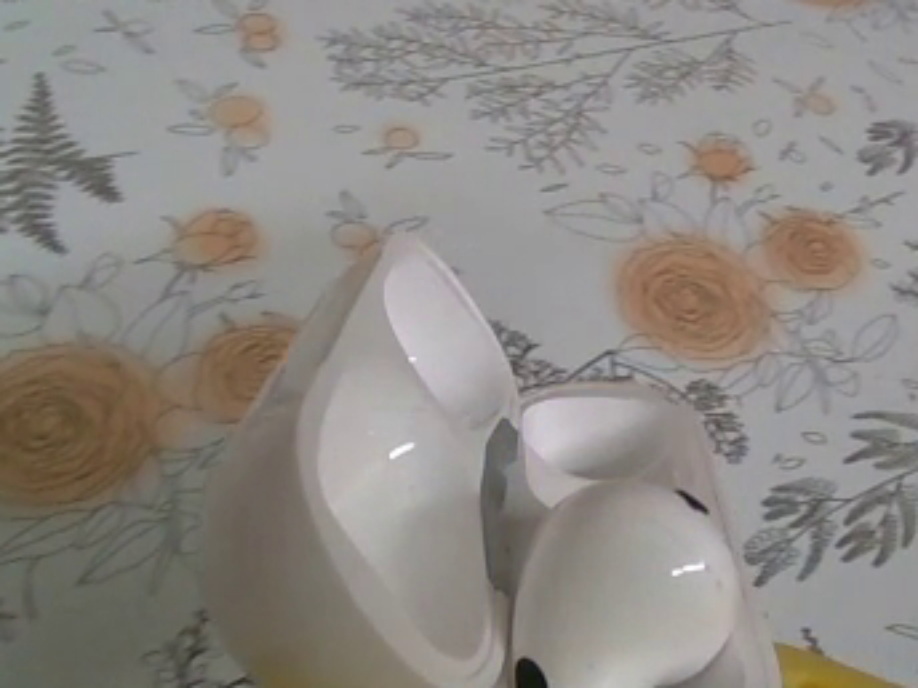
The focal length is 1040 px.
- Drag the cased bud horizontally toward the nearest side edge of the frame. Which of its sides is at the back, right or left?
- left
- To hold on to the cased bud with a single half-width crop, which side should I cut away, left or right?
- left
